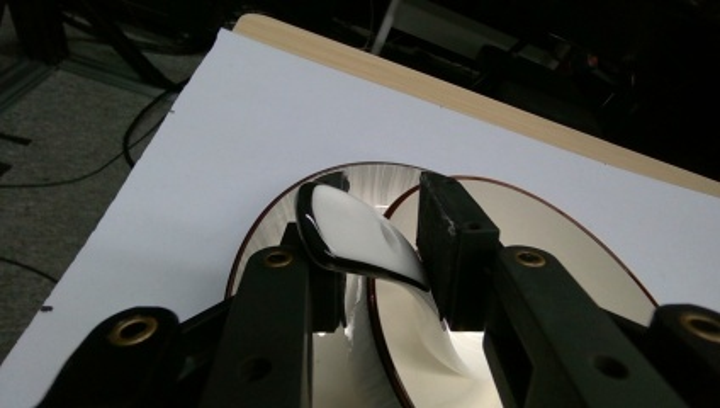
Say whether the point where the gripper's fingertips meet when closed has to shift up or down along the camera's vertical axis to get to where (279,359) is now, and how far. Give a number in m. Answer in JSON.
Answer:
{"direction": "down", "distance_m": 0.019}

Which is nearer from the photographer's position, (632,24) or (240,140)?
(240,140)

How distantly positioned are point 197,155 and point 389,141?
0.440 ft

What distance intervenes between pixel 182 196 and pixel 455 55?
5.241 ft

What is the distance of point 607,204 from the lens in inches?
13.02

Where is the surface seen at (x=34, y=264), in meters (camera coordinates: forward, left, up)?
(0.707, 0.629, -0.116)

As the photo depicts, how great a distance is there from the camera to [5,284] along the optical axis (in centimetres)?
66.9

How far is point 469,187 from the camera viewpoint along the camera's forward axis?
145mm

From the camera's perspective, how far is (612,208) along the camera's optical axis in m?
0.33

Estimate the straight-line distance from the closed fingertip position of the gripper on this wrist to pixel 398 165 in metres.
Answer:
0.09

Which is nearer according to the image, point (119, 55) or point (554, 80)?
point (119, 55)

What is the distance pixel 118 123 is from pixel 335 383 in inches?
43.93

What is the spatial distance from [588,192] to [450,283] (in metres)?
0.32

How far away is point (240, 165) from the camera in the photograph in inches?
8.10

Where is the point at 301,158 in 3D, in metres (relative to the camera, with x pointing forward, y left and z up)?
(0.228, 0.036, 0.028)

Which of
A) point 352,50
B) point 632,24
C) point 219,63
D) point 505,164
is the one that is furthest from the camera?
point 632,24

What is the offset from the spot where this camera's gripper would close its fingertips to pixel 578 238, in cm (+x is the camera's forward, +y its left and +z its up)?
(3.6, -7.8, -1.2)

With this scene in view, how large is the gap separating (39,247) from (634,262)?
37.87 inches

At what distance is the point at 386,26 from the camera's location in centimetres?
150.2

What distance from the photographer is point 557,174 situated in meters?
0.34

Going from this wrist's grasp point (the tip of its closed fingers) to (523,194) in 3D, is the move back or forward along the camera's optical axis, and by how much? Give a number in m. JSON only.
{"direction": "forward", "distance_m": 0.038}

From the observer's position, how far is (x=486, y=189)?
147mm

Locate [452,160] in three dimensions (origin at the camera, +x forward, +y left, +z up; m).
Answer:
(0.287, -0.072, 0.034)

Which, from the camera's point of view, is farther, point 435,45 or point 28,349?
point 435,45

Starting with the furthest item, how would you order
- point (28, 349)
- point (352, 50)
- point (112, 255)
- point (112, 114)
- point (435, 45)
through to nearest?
point (435, 45) > point (112, 114) > point (352, 50) > point (112, 255) > point (28, 349)

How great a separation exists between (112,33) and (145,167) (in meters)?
1.12

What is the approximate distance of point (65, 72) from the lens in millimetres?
1045
